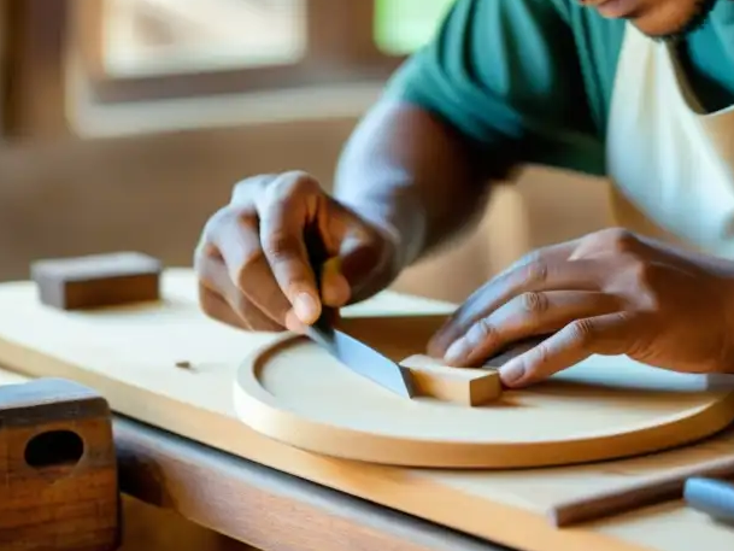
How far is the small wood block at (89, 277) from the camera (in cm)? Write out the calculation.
Edge pixels: (35, 285), (162, 272)
True size ≈ 13.7 cm
Apparent size = √((162 − 35)² + (285 − 272)²) = 128 px
Focal length ≈ 1730 px
Distance = focal length × true size / apparent size = 1730 × 13.7 / 128 = 185.2 cm
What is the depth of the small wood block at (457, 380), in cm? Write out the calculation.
Edge pixels: (401, 365), (501, 387)
True size ≈ 8.2 cm
Apparent size = √((501 − 401)² + (387 − 365)²) = 102 px
Distance = focal length × true size / apparent size = 1730 × 8.2 / 102 = 139.1 cm
